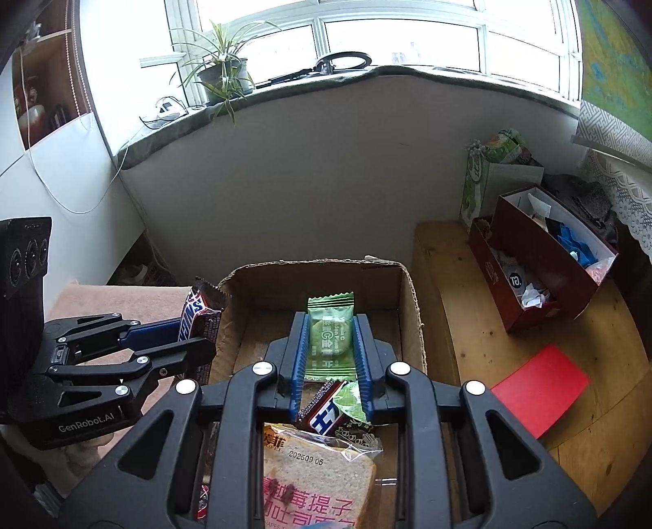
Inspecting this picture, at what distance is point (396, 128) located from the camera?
543 millimetres

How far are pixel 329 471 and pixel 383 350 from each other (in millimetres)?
91

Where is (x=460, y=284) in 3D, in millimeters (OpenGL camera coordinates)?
(319, -65, -541)

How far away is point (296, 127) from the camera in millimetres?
553

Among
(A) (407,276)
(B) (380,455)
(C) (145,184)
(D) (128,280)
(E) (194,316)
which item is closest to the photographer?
(B) (380,455)

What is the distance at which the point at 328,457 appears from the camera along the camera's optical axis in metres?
0.112

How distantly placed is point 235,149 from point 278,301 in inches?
20.13

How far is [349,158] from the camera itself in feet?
1.986

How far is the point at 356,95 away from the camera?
1.613 feet

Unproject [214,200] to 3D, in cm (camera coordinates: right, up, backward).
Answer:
(-34.3, 17.5, -69.9)

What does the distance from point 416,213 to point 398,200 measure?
77 millimetres

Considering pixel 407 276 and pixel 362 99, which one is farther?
pixel 362 99

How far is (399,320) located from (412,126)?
512 mm

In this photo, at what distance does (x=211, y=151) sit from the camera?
1.937 feet

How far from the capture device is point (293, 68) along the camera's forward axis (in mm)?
1027

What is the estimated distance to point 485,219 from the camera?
556mm

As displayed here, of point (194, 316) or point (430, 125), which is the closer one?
point (194, 316)

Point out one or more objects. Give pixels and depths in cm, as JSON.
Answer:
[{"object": "green candy packet", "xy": [329, 338], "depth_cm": 11.6}, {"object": "cardboard box", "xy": [412, 309], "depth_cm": 17.4}]
